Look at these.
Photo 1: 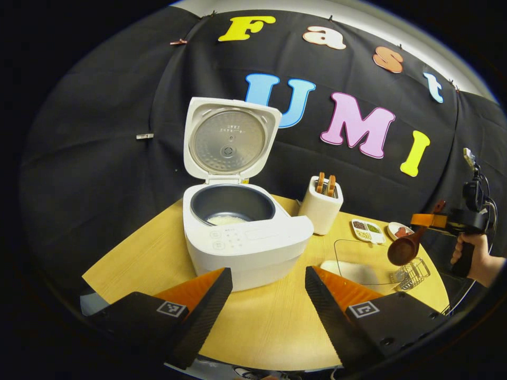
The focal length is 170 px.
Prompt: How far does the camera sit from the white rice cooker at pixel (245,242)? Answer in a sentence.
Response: It's about 22.7 cm away.

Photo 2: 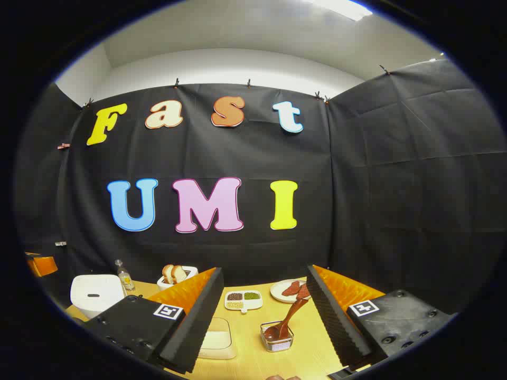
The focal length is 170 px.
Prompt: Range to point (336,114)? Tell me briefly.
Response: Estimated at 104.8 cm.

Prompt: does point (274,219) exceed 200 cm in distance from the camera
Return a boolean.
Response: False

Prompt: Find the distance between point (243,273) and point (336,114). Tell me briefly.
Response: Around 139.4 cm, point to point.

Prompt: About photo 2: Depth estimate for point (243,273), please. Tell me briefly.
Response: Somewhere near 82.2 cm.

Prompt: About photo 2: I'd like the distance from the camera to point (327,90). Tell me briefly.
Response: 122.5 cm.

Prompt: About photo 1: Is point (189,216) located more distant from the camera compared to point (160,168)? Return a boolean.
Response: False

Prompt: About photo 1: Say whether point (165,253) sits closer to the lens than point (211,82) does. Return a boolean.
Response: True

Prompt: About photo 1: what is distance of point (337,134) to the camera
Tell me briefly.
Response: 66.0 cm.

